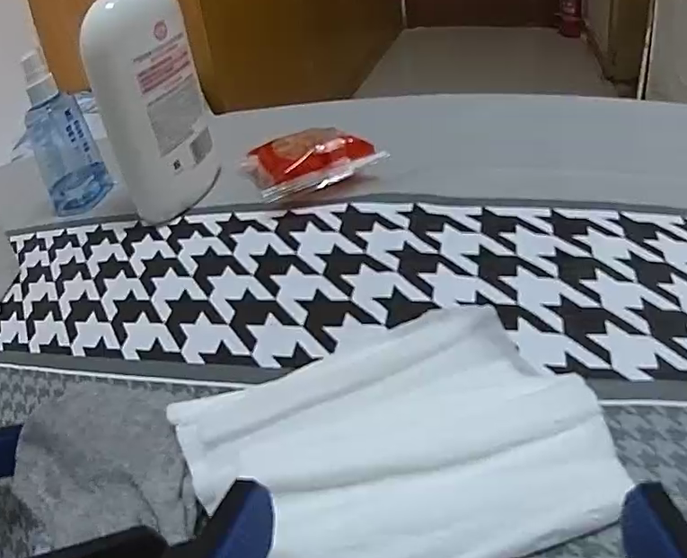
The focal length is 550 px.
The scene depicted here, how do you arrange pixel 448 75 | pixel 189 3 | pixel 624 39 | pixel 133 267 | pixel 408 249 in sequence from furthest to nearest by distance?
pixel 448 75 → pixel 624 39 → pixel 189 3 → pixel 133 267 → pixel 408 249

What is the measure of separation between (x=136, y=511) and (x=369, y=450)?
0.078m

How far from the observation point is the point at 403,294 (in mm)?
237

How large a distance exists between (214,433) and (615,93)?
260.8cm

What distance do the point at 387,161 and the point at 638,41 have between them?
252.5cm

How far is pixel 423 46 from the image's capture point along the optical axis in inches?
122.72

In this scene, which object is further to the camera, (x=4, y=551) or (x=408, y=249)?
(x=408, y=249)

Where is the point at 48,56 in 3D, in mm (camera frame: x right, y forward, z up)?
(-938, 1430, 699)

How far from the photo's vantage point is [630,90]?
2211 millimetres

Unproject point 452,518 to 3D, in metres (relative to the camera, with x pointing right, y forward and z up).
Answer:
(0.029, 0.141, -0.067)

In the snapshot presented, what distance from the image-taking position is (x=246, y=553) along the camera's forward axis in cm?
9.8

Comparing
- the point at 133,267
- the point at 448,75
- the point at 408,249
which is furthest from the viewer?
the point at 448,75

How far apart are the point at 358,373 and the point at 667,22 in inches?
70.75

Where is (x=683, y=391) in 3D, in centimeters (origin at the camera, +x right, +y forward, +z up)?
(12.2, 16.9, -3.9)

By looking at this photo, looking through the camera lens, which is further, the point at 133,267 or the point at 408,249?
the point at 133,267

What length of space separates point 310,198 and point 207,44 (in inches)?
47.75

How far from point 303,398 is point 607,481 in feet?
0.328

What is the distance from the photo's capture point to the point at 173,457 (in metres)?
0.175

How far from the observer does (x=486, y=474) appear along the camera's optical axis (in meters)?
0.150

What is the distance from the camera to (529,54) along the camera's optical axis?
2.791 metres

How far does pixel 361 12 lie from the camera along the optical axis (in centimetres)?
257.5

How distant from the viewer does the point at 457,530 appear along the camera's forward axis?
0.454ft

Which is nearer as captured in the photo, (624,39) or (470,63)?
(624,39)
